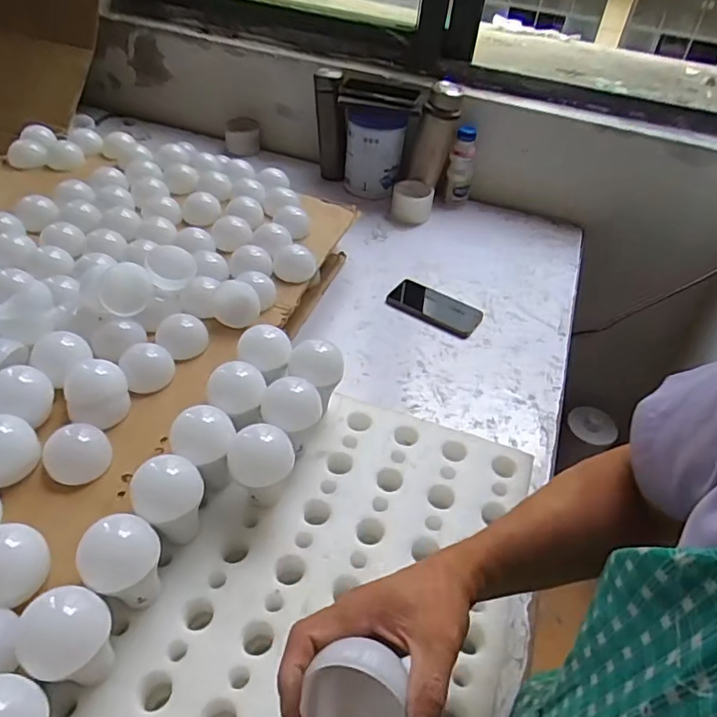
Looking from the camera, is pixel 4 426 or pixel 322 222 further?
pixel 322 222

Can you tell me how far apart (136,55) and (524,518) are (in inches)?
63.15

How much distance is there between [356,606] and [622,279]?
1.193 m

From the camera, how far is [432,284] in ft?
3.517

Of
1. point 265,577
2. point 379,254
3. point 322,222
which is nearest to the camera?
point 265,577

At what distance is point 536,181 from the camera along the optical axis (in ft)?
4.261

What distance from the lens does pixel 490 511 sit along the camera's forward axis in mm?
638

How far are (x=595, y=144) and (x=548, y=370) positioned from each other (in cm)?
59.2

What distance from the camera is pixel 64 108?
1.369 meters

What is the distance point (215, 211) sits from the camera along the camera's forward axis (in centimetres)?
99.6

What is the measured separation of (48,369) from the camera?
671 millimetres

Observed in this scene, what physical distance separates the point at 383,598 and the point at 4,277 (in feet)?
2.356

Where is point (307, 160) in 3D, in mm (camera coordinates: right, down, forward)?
(-129, -499, 1437)

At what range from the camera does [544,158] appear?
126.6 cm

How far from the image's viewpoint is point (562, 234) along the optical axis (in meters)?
1.291

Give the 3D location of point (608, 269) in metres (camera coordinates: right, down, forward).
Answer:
(0.580, -0.205, 1.320)

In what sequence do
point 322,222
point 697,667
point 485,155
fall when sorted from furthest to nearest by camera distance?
point 485,155
point 322,222
point 697,667

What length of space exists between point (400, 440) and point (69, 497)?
1.213ft

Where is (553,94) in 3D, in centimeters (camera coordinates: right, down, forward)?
(43.4, -58.7, 126.8)

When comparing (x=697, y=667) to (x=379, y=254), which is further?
(x=379, y=254)

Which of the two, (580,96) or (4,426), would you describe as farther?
(580,96)

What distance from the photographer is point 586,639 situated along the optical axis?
34.1 cm

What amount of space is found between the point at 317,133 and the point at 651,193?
30.30 inches
